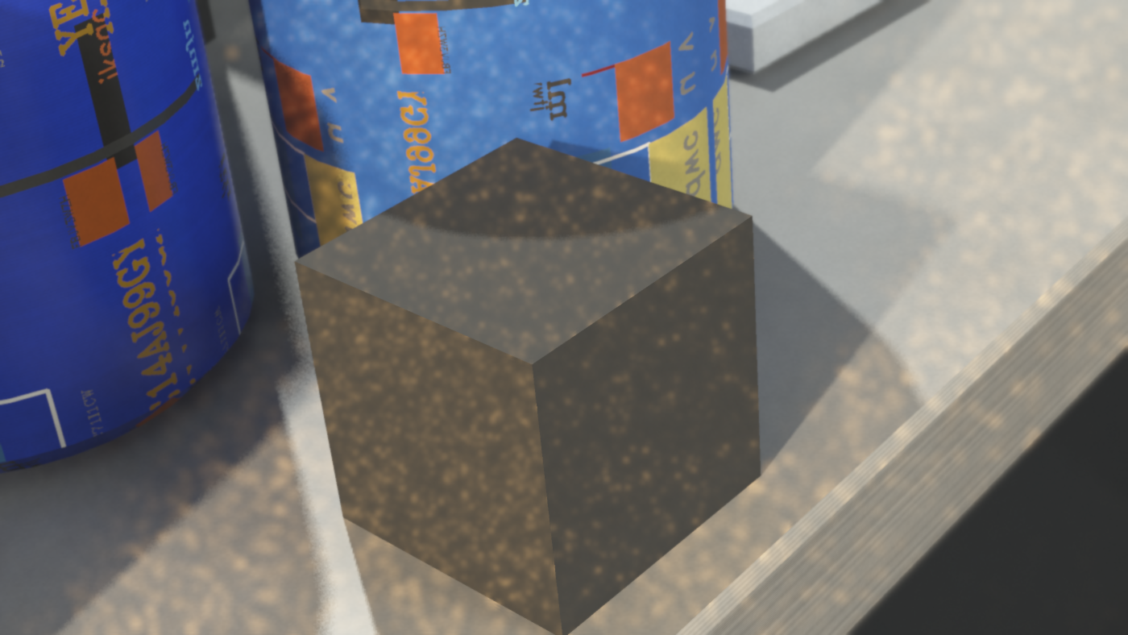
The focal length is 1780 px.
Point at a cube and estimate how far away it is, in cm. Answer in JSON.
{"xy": [538, 375], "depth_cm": 21.9}
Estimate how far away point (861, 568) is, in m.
0.275
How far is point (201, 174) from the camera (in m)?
0.285
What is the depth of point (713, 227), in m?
0.242
